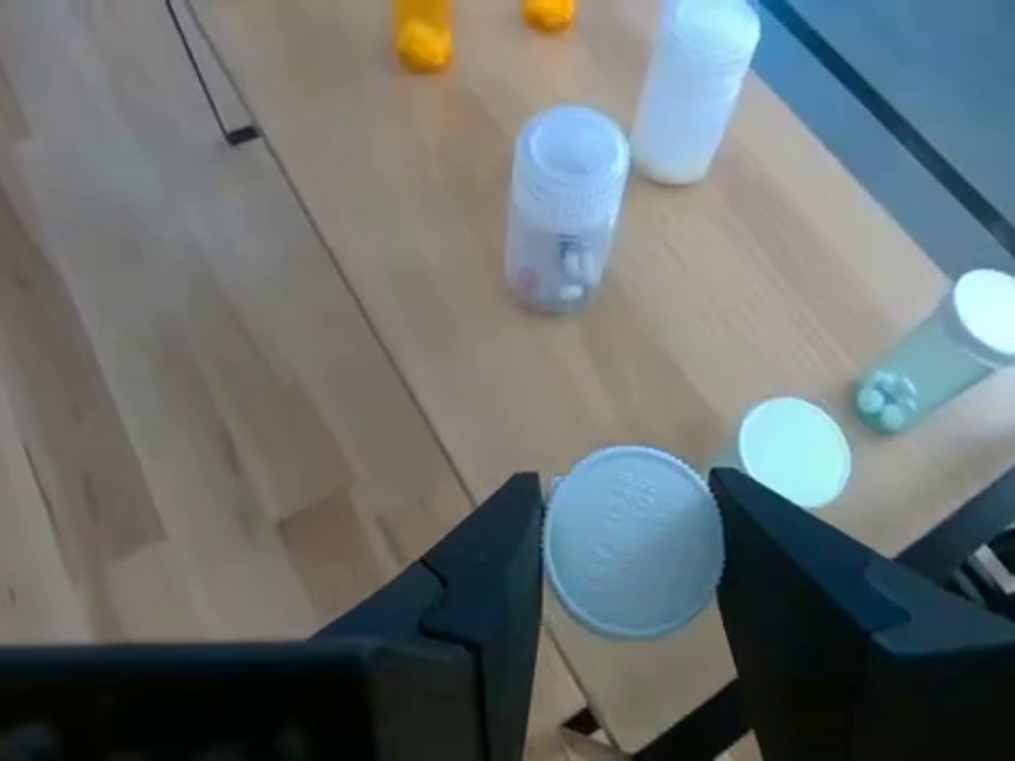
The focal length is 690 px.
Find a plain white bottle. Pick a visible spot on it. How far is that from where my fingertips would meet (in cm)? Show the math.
Where the fingertips would meet: at (634, 498), depth ≈ 10.9 cm
Plain white bottle: at (692, 85), depth ≈ 22.6 cm
Forward = object depth - fingertip depth = 22.6 - 10.9 = 11.7 cm
Right of the fingertips ≈ 3.1 cm
Down from the fingertips ≈ -11.7 cm
Straight-line distance = √(forward² + right² + down²) = √(11.7² + 3.1² + (-11.7)²) = 16.8 cm
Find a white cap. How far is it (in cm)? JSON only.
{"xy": [633, 542], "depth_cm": 9.8}
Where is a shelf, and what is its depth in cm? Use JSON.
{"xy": [766, 318], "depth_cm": 24.4}
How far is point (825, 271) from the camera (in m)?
0.256
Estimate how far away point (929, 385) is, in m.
0.205
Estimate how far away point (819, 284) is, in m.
0.254
